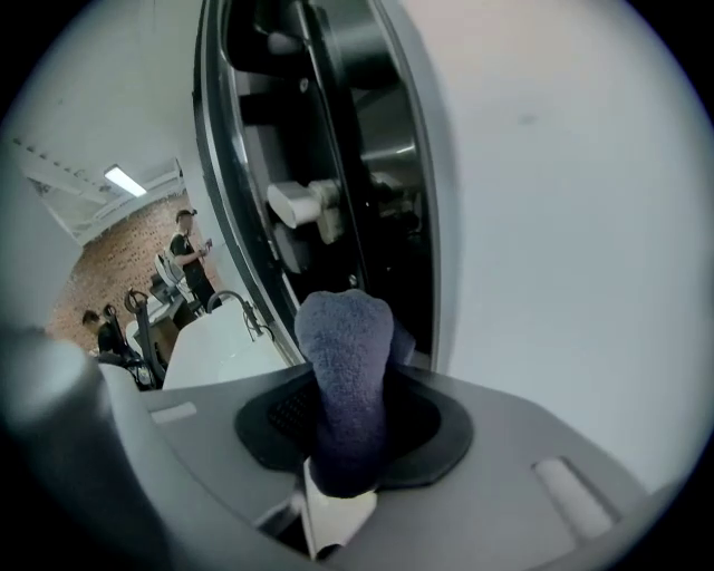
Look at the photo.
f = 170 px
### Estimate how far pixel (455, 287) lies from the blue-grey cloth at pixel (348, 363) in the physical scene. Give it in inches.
2.8

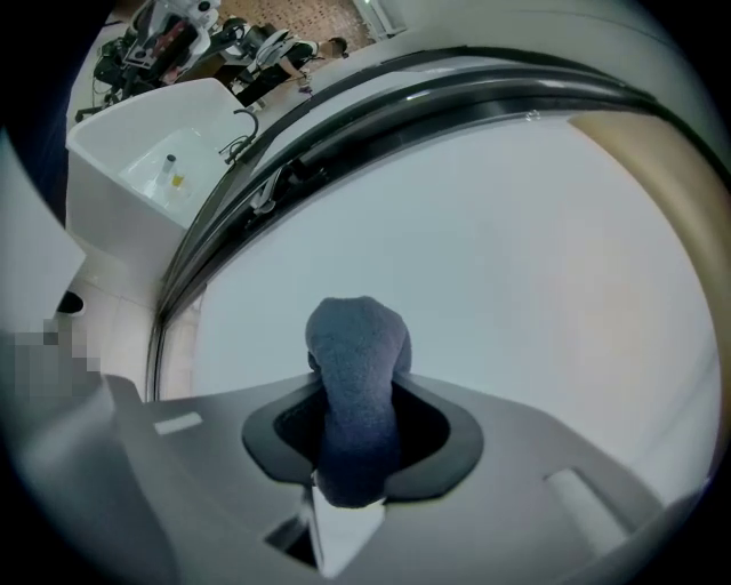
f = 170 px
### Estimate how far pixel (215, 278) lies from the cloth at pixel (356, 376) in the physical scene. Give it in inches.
17.8

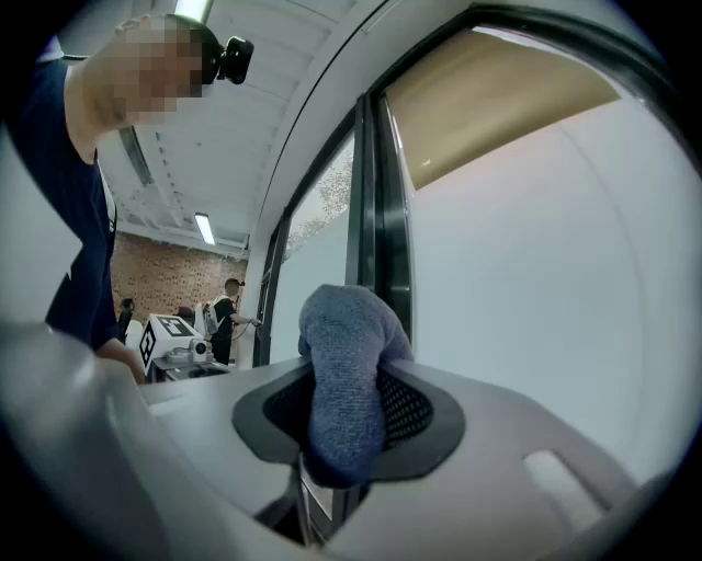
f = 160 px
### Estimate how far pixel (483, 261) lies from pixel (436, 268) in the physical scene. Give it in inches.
3.6

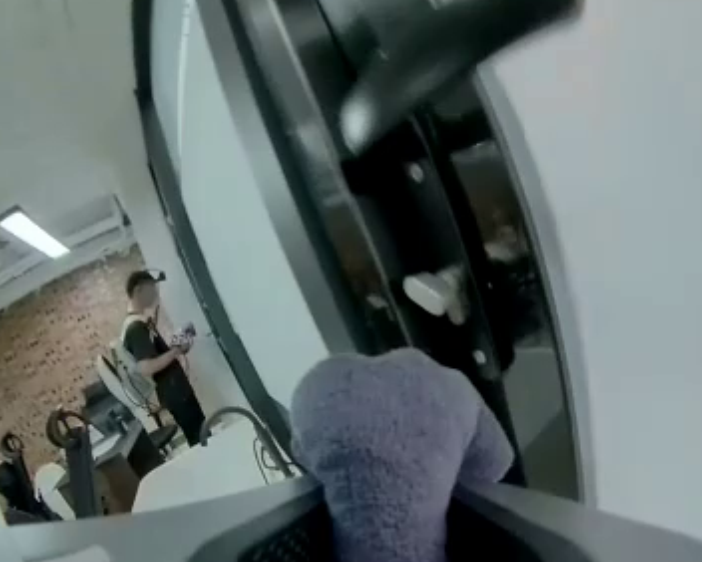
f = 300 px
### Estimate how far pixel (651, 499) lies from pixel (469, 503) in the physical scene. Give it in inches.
7.1

